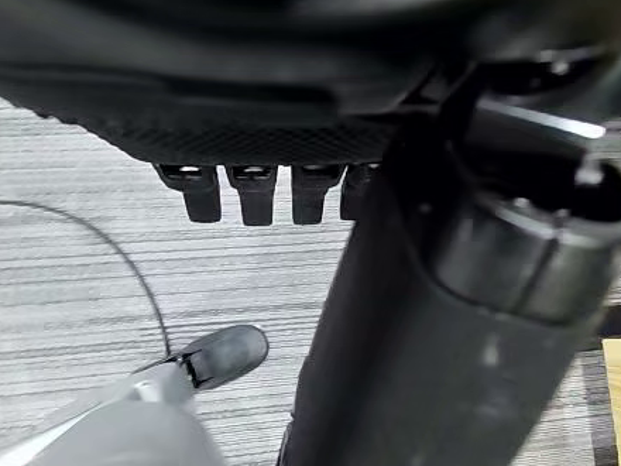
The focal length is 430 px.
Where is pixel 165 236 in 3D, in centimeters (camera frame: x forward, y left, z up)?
(60.4, 20.7, -0.5)

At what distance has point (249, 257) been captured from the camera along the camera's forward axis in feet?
2.019

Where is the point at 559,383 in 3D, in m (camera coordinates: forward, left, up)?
(0.061, -0.036, -0.022)

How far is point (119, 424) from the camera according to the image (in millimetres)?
281

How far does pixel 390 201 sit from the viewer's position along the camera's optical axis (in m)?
0.058

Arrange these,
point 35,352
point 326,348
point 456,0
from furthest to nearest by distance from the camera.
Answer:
point 35,352 → point 326,348 → point 456,0

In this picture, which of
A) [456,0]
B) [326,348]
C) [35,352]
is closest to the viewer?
[456,0]

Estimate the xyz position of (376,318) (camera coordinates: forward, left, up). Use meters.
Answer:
(0.058, -0.009, -0.012)

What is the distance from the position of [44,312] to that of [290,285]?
0.338m

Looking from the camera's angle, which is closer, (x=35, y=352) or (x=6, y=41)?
(x=6, y=41)

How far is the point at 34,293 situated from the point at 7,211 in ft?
0.396

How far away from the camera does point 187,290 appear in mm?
591

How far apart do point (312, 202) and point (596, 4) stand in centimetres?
10.7

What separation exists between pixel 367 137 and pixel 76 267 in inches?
23.88

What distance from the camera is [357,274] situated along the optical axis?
0.200ft

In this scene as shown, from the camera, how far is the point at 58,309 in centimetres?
55.9

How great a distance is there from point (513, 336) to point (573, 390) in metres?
0.737

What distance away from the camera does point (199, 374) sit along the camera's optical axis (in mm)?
538

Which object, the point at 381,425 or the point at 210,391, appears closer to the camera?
the point at 381,425

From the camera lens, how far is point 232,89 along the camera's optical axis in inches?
2.22

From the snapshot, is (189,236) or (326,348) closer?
(326,348)

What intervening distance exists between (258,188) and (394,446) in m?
0.099

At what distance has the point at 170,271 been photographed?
1.946 feet
